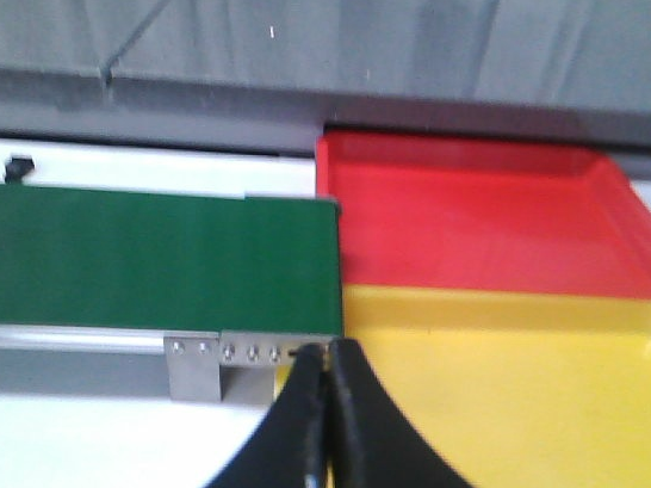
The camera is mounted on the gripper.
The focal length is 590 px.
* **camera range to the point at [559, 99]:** 24 inches
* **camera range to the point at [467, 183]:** 25 inches
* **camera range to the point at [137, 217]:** 17 inches
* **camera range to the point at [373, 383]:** 4 inches
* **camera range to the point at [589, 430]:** 16 inches
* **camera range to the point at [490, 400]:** 17 inches
